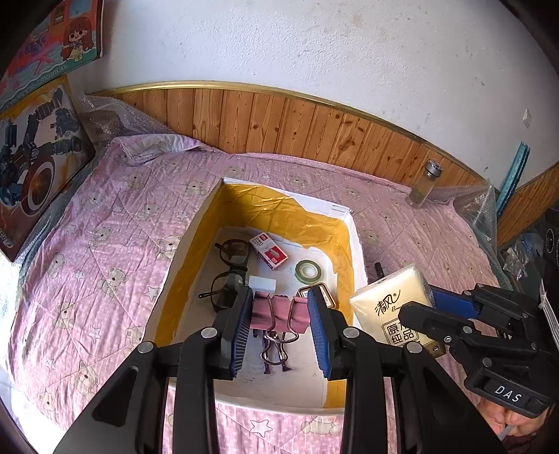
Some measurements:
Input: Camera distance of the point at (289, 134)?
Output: 61.8 cm.
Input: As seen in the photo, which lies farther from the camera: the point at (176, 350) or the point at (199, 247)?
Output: The point at (199, 247).
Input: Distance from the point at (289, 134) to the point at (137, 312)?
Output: 61.8 cm.
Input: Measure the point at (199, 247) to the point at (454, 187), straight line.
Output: 103.5 cm.
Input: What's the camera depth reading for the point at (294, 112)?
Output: 56.6 cm.
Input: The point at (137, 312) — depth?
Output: 26.8 cm.
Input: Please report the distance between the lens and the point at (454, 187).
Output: 71.8 cm.
